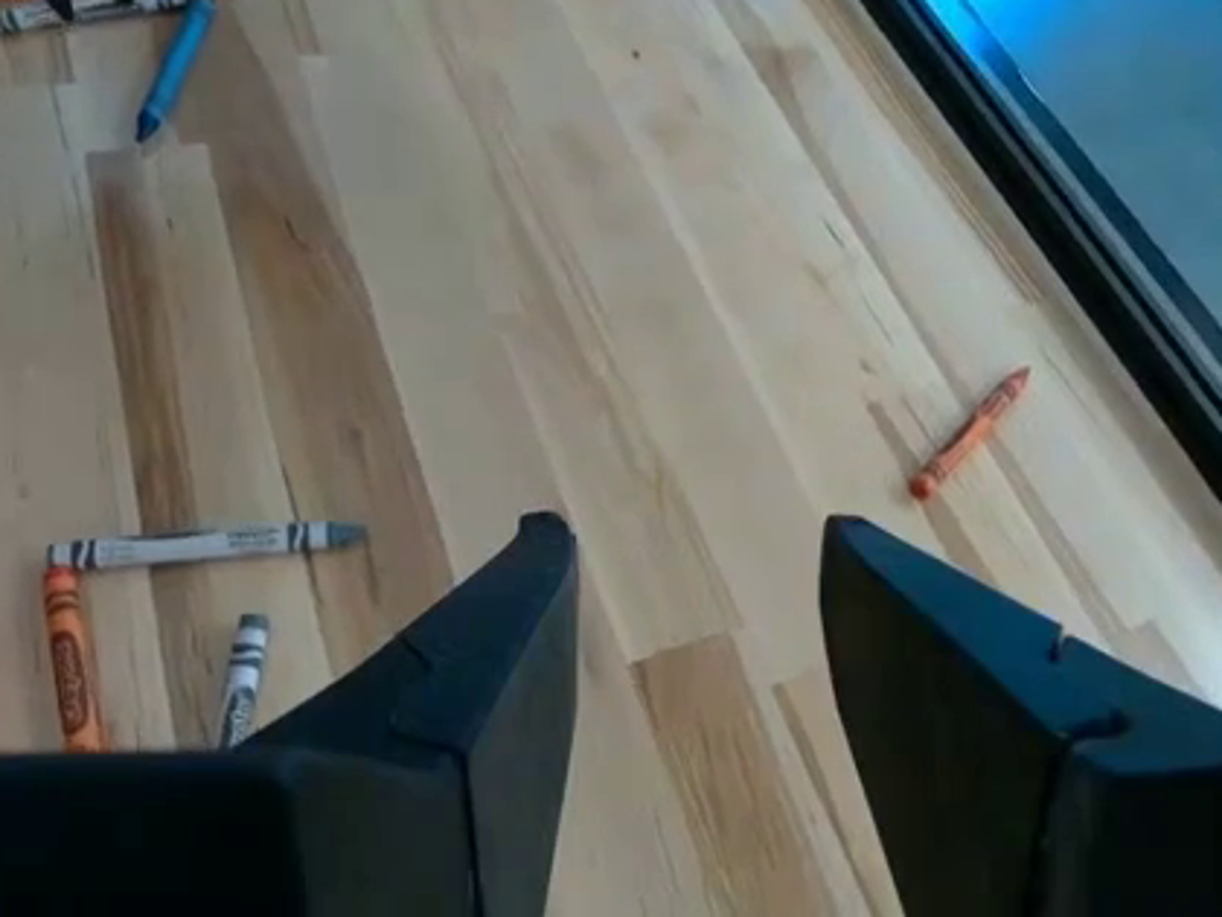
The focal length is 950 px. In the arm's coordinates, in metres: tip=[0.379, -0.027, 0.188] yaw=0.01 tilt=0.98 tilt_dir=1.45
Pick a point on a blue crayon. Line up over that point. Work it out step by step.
Blue crayon: at (196, 18)
Spot straight below the gripper: (524, 848)
Error right in the picture ≈ -0.167 m
Error up in the picture ≈ 0.316 m
Picture right, in the arm's axes = (cos(yaw), sin(yaw)) = (cos(0.01), sin(0.01)) = (1.000, 0.010)
Picture up, in the arm's axes = (-sin(yaw), cos(yaw)) = (-0.010, 1.000)
Move = error right × picture right + error up × picture up = -0.167 × (1.000, 0.010) + 0.316 × (-0.010, 1.000) = (-0.170, 0.314) m
Target = tip + move = (0.379, -0.027) + (-0.170, 0.314) = (0.209, 0.287) m
Length of the move = √((-0.170)² + 0.314²) = 0.357 m
Lined up before moving (within 0.02 m)? 0.357 ≥ 0.02, so no
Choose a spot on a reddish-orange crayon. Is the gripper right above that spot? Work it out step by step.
Reddish-orange crayon: at (1005, 394)
Spot straight below the gripper: (524, 848)
Error right in the picture ≈ 0.191 m
Error up in the picture ≈ 0.181 m
Picture right, in the arm's axes = (cos(yaw), sin(yaw)) = (cos(0.01), sin(0.01)) = (1.000, 0.010)
Picture up, in the arm's axes = (-sin(yaw), cos(yaw)) = (-0.010, 1.000)
Move = error right × picture right + error up × picture up = 0.191 × (1.000, 0.010) + 0.181 × (-0.010, 1.000) = (0.189, 0.183) m
Target = tip + move = (0.379, -0.027) + (0.189, 0.183) = (0.568, 0.156) m
Length of the move = √(0.189² + 0.183²) = 0.263 m
Lined up (within 0.02 m)? 0.263 ≥ 0.02, so no
